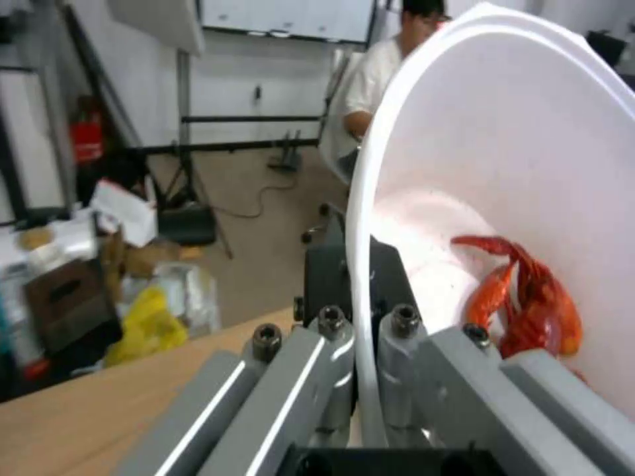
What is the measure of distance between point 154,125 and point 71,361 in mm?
2028

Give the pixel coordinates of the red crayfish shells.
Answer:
[529,307]

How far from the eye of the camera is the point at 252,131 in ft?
9.579

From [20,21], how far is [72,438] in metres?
1.563

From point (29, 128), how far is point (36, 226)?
46.5cm

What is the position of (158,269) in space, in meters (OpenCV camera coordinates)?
(-0.779, 0.110, 1.603)

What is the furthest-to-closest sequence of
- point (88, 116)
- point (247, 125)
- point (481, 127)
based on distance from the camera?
1. point (247, 125)
2. point (88, 116)
3. point (481, 127)

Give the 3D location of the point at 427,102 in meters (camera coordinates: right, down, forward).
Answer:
(0.061, -0.055, 0.173)

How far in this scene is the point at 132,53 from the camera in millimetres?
2186

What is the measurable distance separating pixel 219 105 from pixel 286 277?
1.303m

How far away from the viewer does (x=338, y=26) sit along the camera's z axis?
9.112 feet

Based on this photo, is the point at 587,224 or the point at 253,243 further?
the point at 253,243

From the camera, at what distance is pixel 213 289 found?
1688 mm

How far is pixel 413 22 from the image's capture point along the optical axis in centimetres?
174.9

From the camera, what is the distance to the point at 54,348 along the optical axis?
72.9 cm

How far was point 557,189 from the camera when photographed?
20.1 cm

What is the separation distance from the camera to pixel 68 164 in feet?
5.418

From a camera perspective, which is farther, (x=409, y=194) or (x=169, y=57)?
(x=169, y=57)
